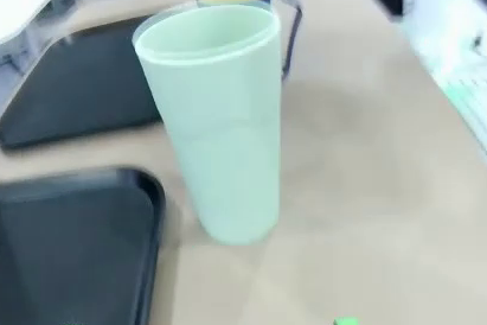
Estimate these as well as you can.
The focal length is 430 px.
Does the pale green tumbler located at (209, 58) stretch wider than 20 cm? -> nope
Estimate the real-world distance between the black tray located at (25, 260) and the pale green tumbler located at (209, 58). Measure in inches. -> Estimated: 9.5 in.
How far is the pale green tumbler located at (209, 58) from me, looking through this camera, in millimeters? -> It's roughly 211 mm from the lens.
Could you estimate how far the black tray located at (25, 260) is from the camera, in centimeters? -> Estimated at 34.8 cm.
